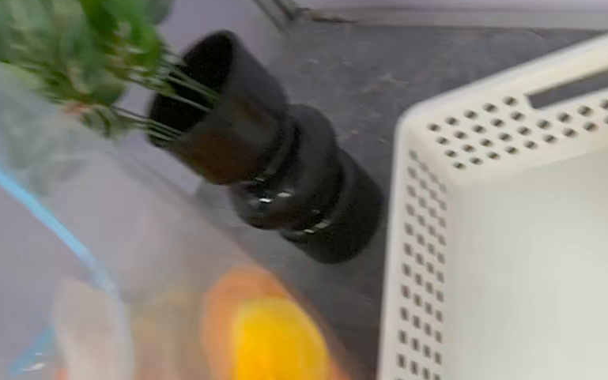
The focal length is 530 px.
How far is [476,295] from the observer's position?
14.68 inches

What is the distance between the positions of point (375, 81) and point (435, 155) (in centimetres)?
18.7

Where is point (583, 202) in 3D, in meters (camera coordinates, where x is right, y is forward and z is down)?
(0.197, 0.350, 0.007)

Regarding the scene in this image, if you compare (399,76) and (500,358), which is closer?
(500,358)

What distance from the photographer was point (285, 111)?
410mm

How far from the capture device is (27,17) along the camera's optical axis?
325 millimetres

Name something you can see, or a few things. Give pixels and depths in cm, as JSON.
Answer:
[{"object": "white basket", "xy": [413, 304], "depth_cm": 34.1}]

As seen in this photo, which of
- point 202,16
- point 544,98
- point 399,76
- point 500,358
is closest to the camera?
point 500,358

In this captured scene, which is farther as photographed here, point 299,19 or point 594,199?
point 299,19

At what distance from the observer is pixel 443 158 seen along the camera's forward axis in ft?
1.343

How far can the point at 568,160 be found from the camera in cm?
37.3

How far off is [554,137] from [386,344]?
188 mm

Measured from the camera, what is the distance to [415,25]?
0.579 m

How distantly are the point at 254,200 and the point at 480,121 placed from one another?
0.178 metres

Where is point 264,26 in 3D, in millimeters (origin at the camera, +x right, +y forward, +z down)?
(-42, 735, -189)

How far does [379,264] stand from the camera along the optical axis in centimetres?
44.7

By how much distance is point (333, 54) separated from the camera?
2.127ft

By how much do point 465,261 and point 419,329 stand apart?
0.080 meters
